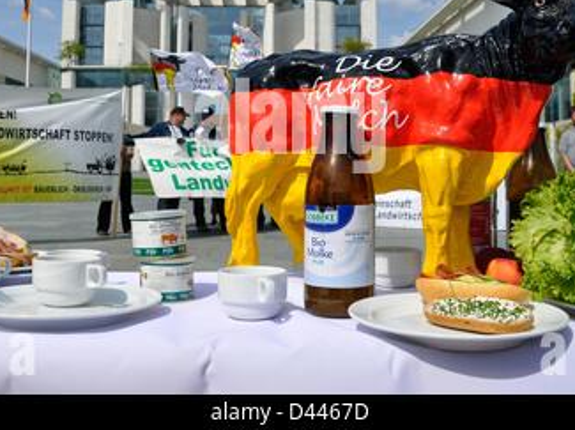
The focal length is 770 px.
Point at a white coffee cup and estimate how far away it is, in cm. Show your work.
Position in the image: (68, 278)
Edges: (34, 282), (107, 275)
Size in pixels = √((107 − 34)² + (282 − 275)²) = 73 px
Actual size ≈ 9.9 cm
Distance from the camera = focal length × actual size / size in pixels = 770 × 9.9 / 73 = 104.4 cm
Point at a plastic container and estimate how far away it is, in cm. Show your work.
Position in the image: (160, 234)
Edges: (133, 234), (186, 232)
Size in pixels = √((186 − 133)² + (234 − 232)²) = 53 px
Actual size ≈ 8.0 cm
Distance from the camera = focal length × actual size / size in pixels = 770 × 8.0 / 53 = 116.2 cm
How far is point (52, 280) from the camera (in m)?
1.040
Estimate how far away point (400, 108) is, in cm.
125.9
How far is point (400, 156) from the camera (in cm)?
125.9
